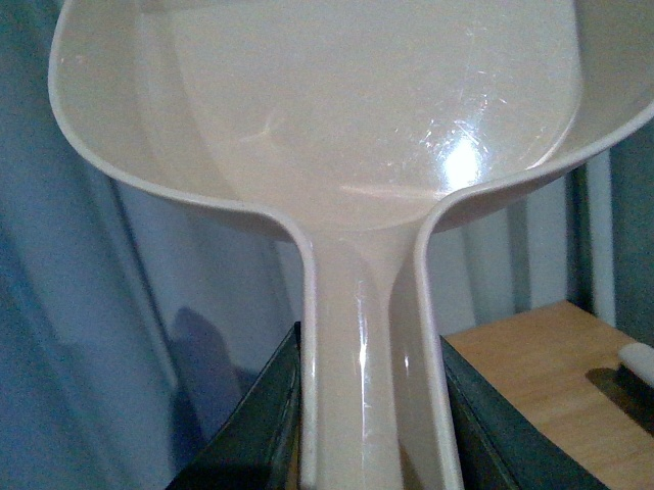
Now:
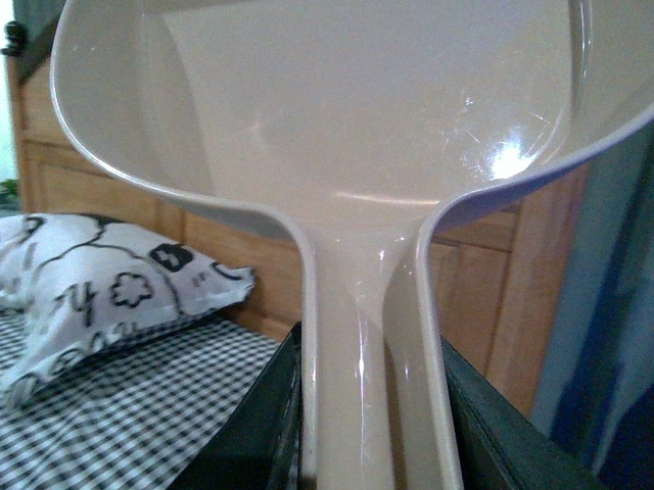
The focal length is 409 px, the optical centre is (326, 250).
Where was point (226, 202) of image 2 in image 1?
moved
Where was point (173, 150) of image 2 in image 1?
moved
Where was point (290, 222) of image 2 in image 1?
moved
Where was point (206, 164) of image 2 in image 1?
moved
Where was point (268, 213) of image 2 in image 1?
moved
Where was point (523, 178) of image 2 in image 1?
moved
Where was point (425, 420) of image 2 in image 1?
on the gripper
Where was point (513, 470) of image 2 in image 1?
on the gripper
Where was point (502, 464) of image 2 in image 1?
on the gripper
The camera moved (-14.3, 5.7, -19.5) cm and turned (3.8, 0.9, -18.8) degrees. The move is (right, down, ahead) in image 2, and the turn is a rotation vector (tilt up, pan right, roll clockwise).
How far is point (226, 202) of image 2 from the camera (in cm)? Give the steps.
Same point in image 1: it moved, so can't triangulate
Depth by eye ≈ 10.1 cm
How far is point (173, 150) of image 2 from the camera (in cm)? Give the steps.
Same point in image 1: it moved, so can't triangulate
Depth by eye ≈ 19.0 cm
